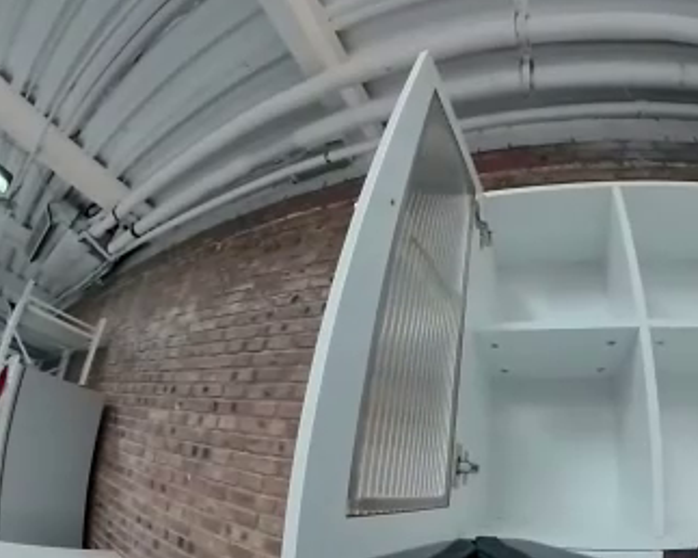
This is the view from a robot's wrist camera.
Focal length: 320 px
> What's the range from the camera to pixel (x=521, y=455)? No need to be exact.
About 507 millimeters.
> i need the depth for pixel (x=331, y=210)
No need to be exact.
About 1464 millimeters.
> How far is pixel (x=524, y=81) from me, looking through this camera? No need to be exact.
About 913 millimeters.
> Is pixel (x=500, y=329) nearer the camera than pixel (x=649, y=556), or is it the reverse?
Pixel (x=649, y=556).
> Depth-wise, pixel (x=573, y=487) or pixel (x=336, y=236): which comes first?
Pixel (x=573, y=487).
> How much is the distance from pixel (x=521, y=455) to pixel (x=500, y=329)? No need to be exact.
About 288 millimeters.
